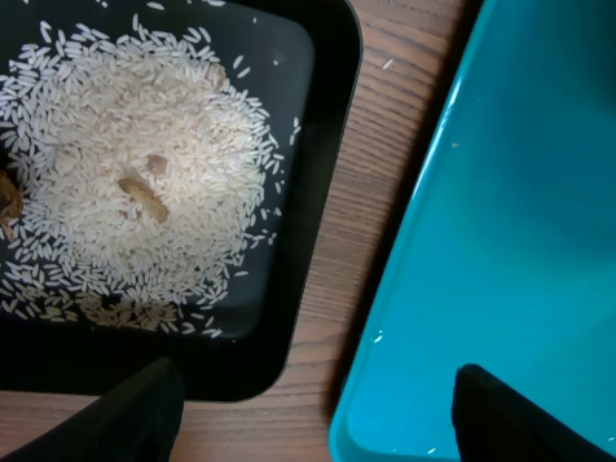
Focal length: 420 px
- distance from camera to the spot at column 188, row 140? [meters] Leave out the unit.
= 0.193
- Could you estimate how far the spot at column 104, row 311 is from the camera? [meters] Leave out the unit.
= 0.217
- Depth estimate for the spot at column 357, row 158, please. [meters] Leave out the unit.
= 0.219
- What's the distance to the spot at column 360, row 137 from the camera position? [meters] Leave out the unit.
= 0.216
